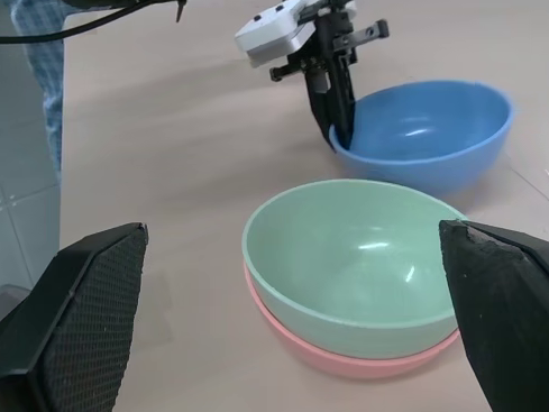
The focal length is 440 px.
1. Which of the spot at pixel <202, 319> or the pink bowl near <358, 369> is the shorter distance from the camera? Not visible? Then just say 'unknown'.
The pink bowl near <358, 369>.
